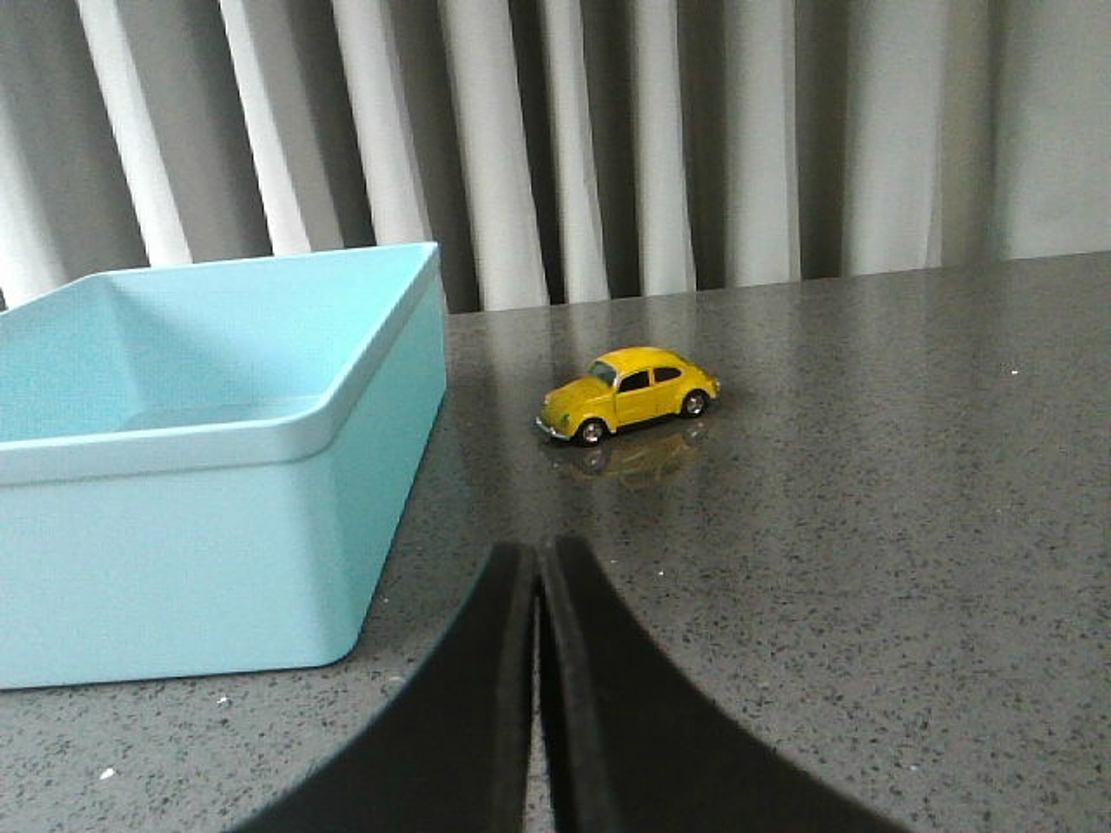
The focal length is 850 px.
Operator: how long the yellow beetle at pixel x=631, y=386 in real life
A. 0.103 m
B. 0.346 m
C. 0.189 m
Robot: A. 0.103 m
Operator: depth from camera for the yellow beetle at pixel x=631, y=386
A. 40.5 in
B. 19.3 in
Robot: B. 19.3 in
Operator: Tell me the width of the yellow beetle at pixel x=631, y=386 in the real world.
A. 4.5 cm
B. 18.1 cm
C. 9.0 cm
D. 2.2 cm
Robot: A. 4.5 cm
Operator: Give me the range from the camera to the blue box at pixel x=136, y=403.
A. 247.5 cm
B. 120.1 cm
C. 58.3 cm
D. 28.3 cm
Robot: C. 58.3 cm
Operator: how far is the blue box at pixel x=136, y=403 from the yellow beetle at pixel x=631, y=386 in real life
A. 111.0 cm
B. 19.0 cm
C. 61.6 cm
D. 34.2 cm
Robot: D. 34.2 cm
